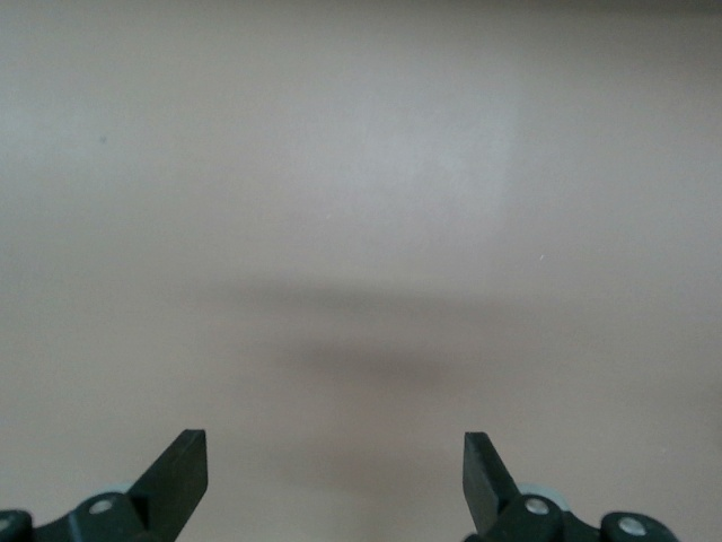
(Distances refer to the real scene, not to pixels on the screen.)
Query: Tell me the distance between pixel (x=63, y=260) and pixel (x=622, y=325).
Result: 74.6cm
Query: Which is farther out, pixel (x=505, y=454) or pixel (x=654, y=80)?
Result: Pixel (x=505, y=454)
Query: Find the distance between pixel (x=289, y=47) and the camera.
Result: 53.1cm
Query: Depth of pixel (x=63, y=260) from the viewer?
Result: 59.1cm
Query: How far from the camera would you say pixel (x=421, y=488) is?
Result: 60.8cm
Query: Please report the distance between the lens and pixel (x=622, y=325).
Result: 55.7cm
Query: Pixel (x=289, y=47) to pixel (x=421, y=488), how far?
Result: 60.5cm
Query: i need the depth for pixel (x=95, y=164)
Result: 56.9cm
